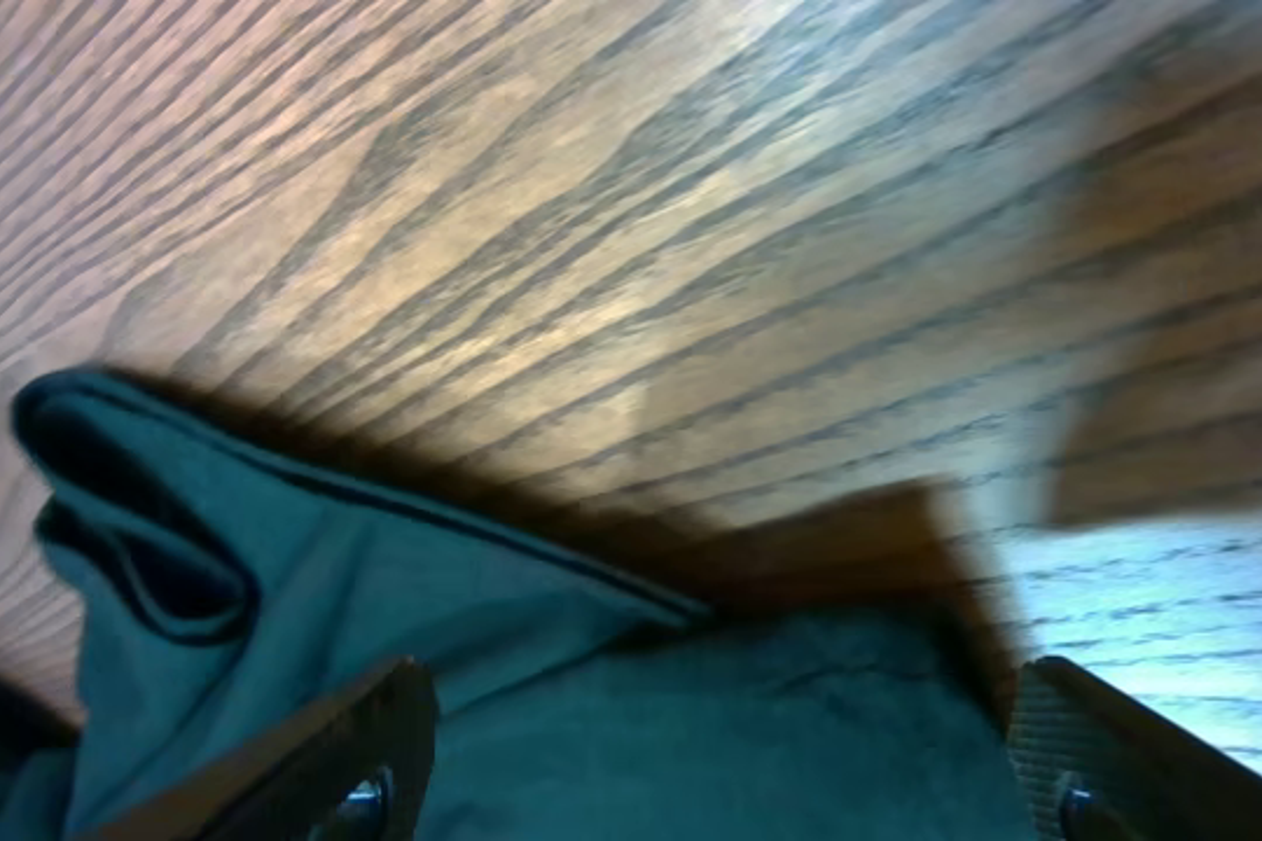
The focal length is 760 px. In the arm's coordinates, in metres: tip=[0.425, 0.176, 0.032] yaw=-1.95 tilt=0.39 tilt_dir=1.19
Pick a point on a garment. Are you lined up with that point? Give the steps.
Garment: at (648, 723)
Where the gripper would land: (811, 534)
Error right in the image ≈ -0.028 m
Error up in the image ≈ -0.043 m
Image right, in the arm's axes = (cos(yaw), sin(yaw)) = (cos(-1.95), sin(-1.95)) = (-0.370, -0.929)
Image up, in the arm's axes = (-sin(yaw), cos(yaw)) = (0.929, -0.370)
Move = error right * image right + error up * image up = -0.028 * (-0.370, -0.929) + (-0.043) * (0.929, -0.370) = (-0.030, 0.042) m
Target = tip + move = (0.425, 0.176) + (-0.030, 0.042) = (0.395, 0.218) m
Distance to move = sqrt((-0.030)^2 + 0.042^2) = 0.052 m
Lined up (within 0.02 m)? 0.052 >= 0.02, so no
